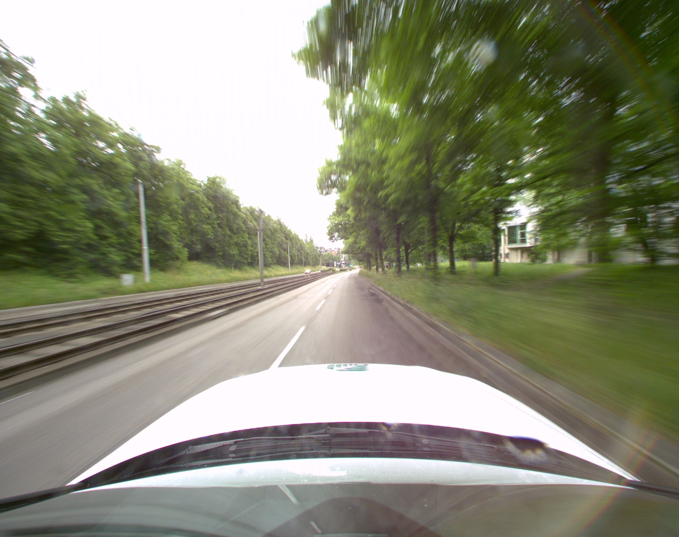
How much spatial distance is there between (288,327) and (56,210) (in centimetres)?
2361

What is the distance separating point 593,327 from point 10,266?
28.5 metres

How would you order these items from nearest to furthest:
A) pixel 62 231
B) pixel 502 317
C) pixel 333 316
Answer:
pixel 502 317 → pixel 333 316 → pixel 62 231

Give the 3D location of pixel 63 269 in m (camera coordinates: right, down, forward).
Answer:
(-20.89, 0.17, 18.87)

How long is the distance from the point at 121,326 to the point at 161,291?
67.0 feet

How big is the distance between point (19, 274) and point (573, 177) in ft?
94.1

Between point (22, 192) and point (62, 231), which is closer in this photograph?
point (22, 192)

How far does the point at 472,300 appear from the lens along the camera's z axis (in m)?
5.92

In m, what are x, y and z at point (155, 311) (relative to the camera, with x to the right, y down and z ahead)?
(-7.56, 1.75, 10.17)

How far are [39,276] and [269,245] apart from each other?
53211mm

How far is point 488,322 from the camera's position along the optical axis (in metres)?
4.74

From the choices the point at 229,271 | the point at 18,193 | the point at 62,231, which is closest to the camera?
the point at 18,193

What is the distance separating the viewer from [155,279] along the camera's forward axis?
26.7 meters

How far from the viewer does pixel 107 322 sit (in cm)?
802

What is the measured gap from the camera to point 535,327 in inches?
124

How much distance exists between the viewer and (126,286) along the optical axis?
71.0ft

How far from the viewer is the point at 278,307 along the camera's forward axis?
33.8ft

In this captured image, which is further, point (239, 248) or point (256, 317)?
point (239, 248)

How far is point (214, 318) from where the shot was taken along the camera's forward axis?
8180 mm

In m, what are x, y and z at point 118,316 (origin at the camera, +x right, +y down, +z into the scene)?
(-8.35, 1.81, 9.39)

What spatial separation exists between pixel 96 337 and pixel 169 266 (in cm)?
2847

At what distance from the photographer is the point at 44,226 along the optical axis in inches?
729

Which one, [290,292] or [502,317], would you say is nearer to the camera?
[502,317]
